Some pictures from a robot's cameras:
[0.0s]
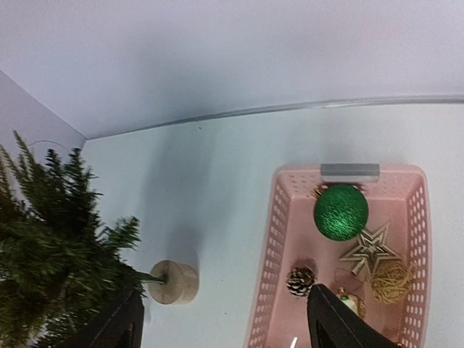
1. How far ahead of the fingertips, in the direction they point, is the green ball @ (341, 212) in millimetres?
about 173 mm
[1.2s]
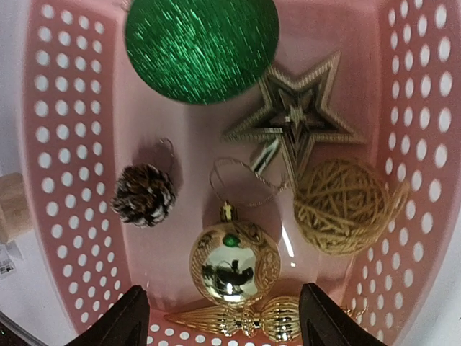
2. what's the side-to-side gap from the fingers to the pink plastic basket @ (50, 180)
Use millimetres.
103 mm to the left
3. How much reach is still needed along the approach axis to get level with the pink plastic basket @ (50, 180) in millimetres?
about 49 mm
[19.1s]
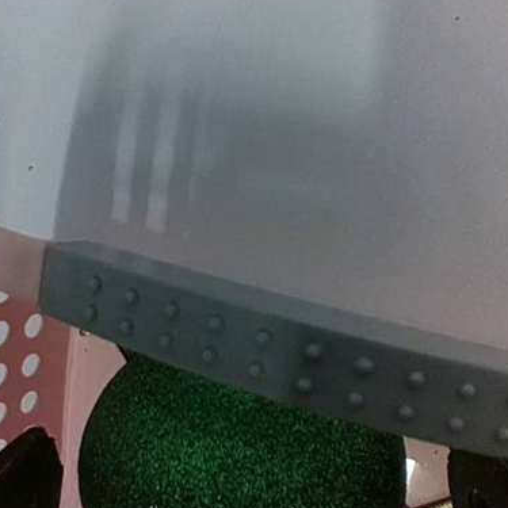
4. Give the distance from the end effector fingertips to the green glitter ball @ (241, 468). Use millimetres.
about 19 mm
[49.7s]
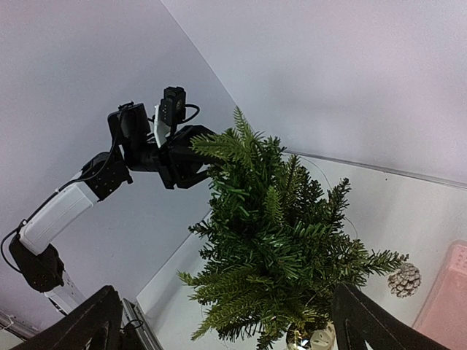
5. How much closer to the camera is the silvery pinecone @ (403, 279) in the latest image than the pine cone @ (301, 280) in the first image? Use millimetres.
79 mm
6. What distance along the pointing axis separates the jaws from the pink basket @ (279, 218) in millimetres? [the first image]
about 218 mm
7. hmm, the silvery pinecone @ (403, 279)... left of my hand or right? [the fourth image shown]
right
